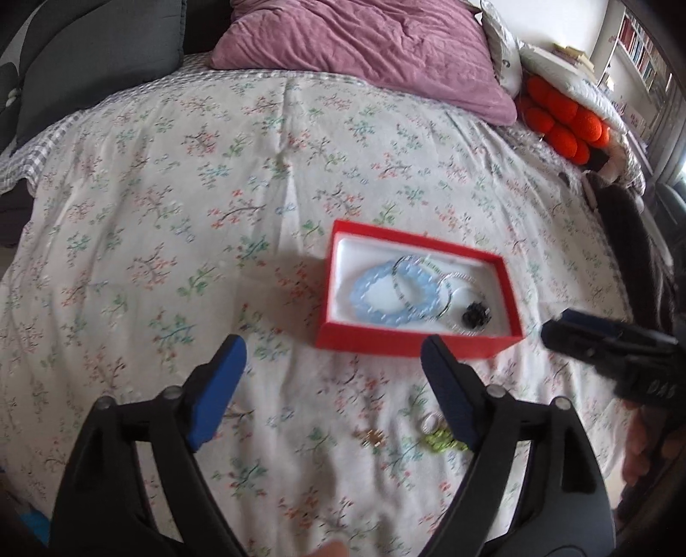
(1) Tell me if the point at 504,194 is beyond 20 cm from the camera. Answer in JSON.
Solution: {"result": true}
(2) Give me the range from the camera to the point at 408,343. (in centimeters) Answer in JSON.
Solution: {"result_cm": 18.7}
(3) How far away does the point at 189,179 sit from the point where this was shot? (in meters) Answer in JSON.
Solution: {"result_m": 0.270}
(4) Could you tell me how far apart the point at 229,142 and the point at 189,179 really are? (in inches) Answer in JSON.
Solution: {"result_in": 3.1}
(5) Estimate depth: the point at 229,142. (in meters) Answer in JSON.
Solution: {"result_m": 0.305}
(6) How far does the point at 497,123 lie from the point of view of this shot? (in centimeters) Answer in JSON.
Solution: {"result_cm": 55.7}
